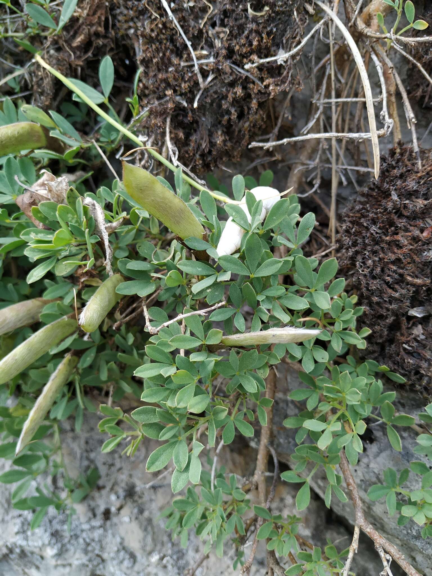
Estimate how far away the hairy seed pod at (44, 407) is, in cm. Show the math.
Edges: (75, 354), (15, 452)
Real size ≈ 3.8 cm
Size in pixels = √((75 - 15)² + (452 - 354)²) = 115 px
Focal length ≈ 430 px
Depth = focal length × real size / size in pixels = 430 × 3.8 / 115 = 14.2 cm
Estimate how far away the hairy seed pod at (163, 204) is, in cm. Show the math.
Edges: (122, 169), (203, 238)
Real size ≈ 2.7 cm
Size in pixels = √((203 - 122)² + (238 - 169)²) = 106 px
Depth = focal length × real size / size in pixels = 430 × 2.7 / 106 = 11.0 cm
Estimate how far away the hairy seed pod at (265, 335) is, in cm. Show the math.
Edges: (221, 339), (320, 332)
Real size ≈ 2.4 cm
Size in pixels = √((320 - 221)² + (339 - 332)²) = 99 px
Depth = focal length × real size / size in pixels = 430 × 2.4 / 99 = 10.4 cm
